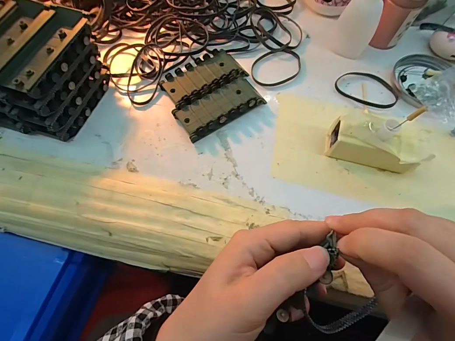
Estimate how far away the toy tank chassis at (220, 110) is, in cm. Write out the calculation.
Opposite edges: (184, 129), (255, 89)
Physical span ≈ 8.8 cm
Span in pixels = √((255 - 184)² + (129 - 89)²) = 81 px
Focal length ≈ 260 px
Distance = focal length · physical span / span in pixels = 260 · 8.8 / 81 = 28.2 cm
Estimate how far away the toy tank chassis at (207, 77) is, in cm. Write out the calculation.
Opposite edges: (167, 92), (234, 59)
Physical span ≈ 8.6 cm
Span in pixels = √((234 - 167)² + (92 - 59)²) = 75 px
Distance = focal length · physical span / span in pixels = 260 · 8.6 / 75 = 29.8 cm
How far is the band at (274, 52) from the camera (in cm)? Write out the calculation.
Opposite edges: (250, 67), (301, 67)
Physical span ≈ 6.1 cm
Span in pixels = 301 - 250 = 51 px
Distance = focal length · physical span / span in pixels = 260 · 6.1 / 51 = 31.1 cm
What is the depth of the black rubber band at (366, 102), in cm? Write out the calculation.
Opposite edges: (337, 78), (397, 101)
Physical span ≈ 7.5 cm
Span in pixels = √((397 - 337)² + (101 - 78)²) = 64 px
Distance = focal length · physical span / span in pixels = 260 · 7.5 / 64 = 30.5 cm
